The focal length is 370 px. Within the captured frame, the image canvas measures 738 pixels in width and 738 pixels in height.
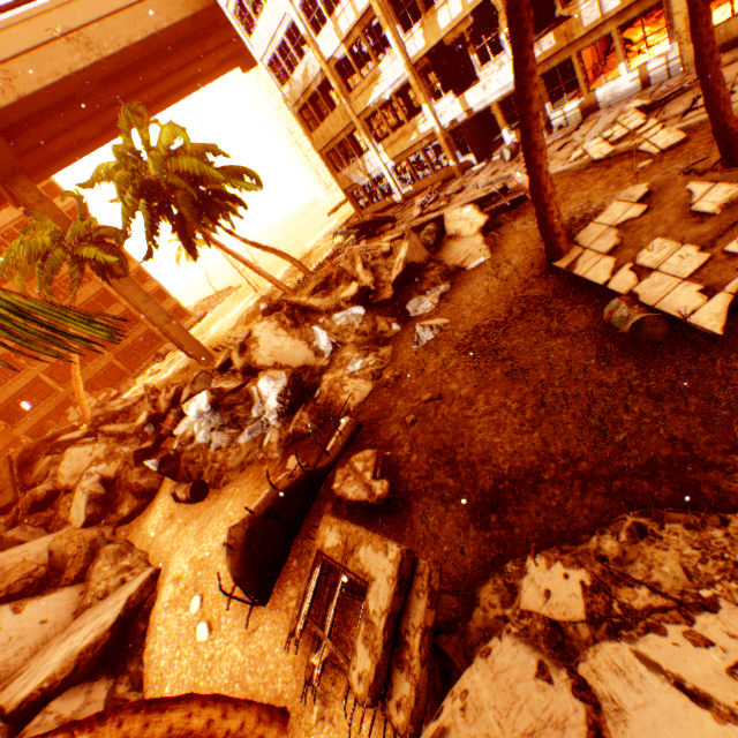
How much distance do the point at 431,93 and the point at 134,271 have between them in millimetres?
42466

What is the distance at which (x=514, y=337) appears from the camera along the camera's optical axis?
7.34m

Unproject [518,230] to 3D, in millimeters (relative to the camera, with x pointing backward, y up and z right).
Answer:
(-10438, 3930, 4224)

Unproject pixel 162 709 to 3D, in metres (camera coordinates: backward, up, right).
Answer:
(-3.33, -3.08, -1.87)

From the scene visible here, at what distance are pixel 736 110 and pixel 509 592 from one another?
12248 mm

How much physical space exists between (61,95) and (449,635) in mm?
32284

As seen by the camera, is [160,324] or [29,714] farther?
[160,324]

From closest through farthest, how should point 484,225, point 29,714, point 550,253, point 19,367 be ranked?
point 29,714 < point 550,253 < point 484,225 < point 19,367

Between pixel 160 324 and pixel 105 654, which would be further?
pixel 160 324

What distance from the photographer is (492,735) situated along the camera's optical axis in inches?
100

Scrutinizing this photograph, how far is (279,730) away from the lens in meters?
4.11

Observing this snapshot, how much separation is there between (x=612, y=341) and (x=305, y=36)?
23964 mm

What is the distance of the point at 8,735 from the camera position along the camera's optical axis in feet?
15.7

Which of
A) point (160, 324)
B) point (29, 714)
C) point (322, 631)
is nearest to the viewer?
point (322, 631)

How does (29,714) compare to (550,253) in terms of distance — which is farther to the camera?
(550,253)

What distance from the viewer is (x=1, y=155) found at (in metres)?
20.7

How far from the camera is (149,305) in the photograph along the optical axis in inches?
1060

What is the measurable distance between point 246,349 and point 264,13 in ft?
72.1

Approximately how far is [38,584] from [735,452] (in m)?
13.1

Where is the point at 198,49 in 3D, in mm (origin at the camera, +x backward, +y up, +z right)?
(-28141, 24403, -12971)

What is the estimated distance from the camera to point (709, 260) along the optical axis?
5.43m

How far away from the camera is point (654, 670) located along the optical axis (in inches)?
103

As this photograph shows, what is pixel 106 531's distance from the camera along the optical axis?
10.5m
